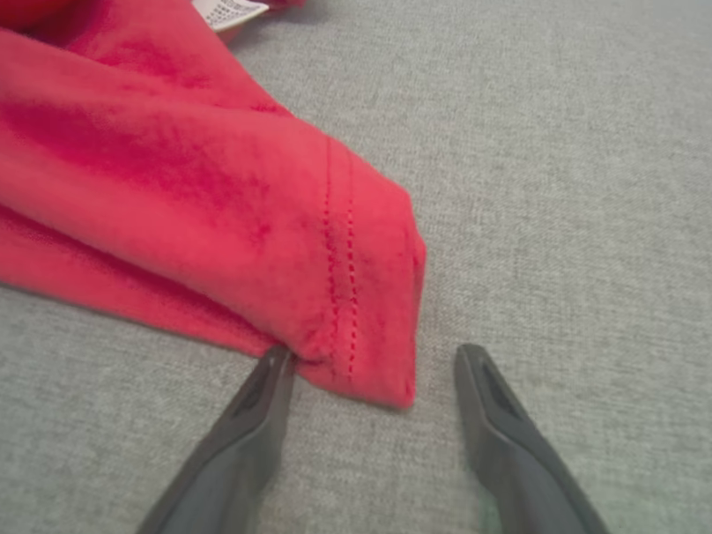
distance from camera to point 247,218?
109 mm
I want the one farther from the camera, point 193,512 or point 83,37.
point 83,37
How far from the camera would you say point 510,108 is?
155 mm
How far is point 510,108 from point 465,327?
92 mm
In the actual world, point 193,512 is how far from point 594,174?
137 mm
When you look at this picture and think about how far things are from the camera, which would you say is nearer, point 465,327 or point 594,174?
point 465,327
